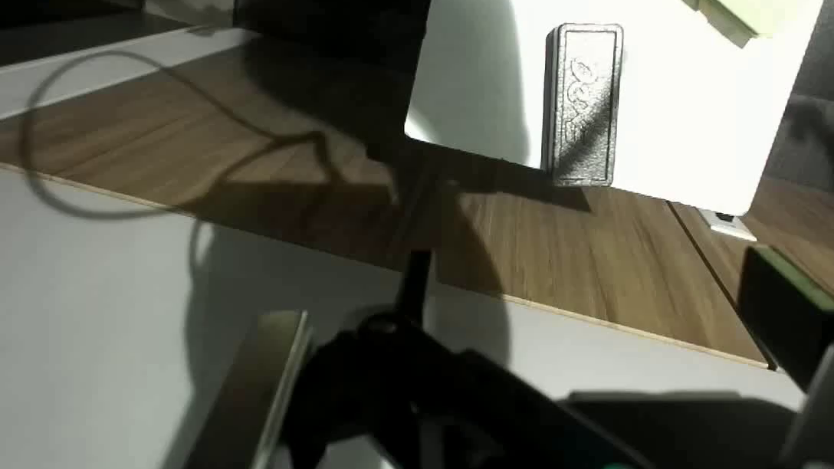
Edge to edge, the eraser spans 61 mm.
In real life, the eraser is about 130 mm long.
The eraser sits 460 mm from the camera.
